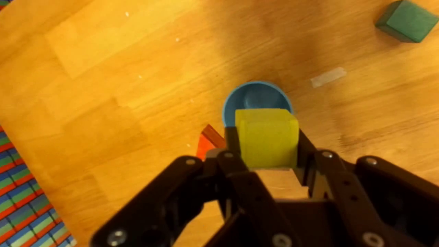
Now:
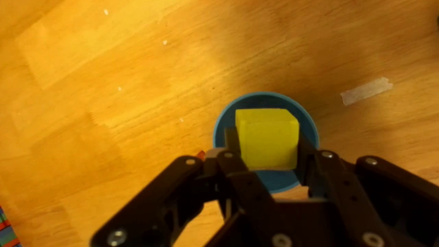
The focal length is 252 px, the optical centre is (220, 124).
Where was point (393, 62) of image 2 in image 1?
[347, 56]
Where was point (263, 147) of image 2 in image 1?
moved
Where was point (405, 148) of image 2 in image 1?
[355, 117]
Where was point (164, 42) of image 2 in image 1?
[177, 39]
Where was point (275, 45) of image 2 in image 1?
[263, 43]
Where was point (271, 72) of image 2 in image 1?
[260, 63]
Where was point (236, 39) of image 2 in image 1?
[234, 38]
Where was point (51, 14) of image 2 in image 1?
[78, 15]
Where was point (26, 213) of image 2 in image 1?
[59, 182]
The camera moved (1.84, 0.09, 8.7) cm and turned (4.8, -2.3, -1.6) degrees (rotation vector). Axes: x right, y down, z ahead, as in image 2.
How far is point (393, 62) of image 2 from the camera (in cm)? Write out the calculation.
Same point in image 1: (347, 56)
Lens distortion: small
Corrected for the turn = (347, 56) rotated by (-4.8, 2.3, 1.6) degrees = (359, 81)
Disparity in x = 359 - 393 = -34 px
Pixels from centre = 359 - 220 = 139 px
Depth = (focal length * move right - pixels from centre * move ahead) / disparity = (252 * 1.84 - 139 * 8.7) / (-34) = (463.68 - 1209.3) / (-34) = -745.62 / (-34) = 21.9 cm
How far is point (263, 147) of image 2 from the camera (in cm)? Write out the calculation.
Same point in image 1: it moved, so can't triangulate
Estimated depth ≈ 14.5 cm
